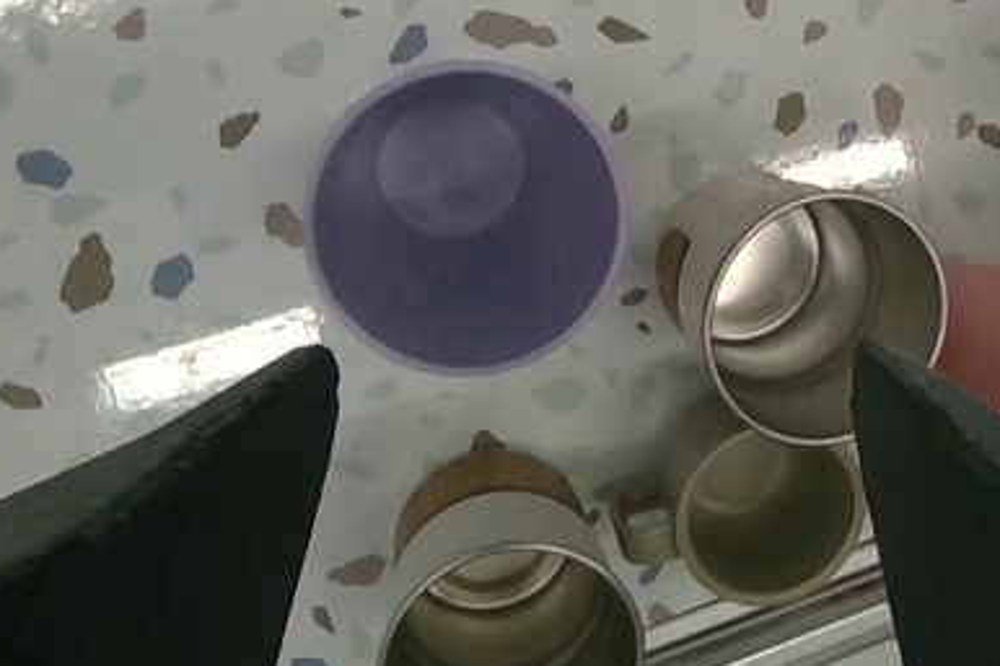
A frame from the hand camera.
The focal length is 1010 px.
Input: Which way, left or right, should the small steel mug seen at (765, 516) be dragged across the image to reach the beige metal cup seen at (511, 646)?
Output: left
Input: Is the lavender cup seen at (465, 213) left or right of the fingertips from this viewpoint?
Output: left
Input: The lavender cup seen at (465, 213) remains still. In the picture, must the beige metal cup seen at (511, 646) travel down or up to get to it?
Output: up
